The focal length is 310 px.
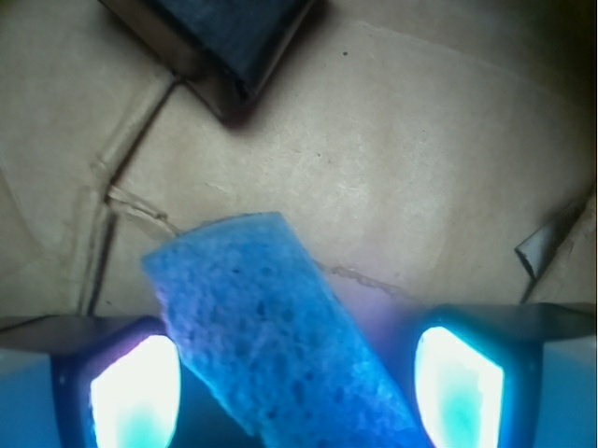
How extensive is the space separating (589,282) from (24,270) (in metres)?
0.142

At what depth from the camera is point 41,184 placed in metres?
0.066

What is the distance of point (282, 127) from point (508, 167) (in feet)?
0.193

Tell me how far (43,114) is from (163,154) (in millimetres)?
30

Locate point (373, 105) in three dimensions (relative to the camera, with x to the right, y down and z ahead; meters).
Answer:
(0.022, -0.030, 0.074)

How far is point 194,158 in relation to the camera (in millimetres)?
70

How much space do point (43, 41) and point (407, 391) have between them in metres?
0.122

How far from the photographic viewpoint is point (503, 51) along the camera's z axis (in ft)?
0.252

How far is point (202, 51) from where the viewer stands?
2.08 inches

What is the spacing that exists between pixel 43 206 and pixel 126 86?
3.3 centimetres

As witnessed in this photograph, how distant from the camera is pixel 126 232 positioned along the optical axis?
0.223 ft

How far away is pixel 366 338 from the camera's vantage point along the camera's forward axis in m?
0.071

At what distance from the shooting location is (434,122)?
0.075 m

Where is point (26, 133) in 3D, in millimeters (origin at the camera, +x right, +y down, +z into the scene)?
(-60, -22, 66)

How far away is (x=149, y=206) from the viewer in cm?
6.8

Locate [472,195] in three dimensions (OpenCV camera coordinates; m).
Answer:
(0.047, -0.008, 0.074)

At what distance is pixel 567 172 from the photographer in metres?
0.077
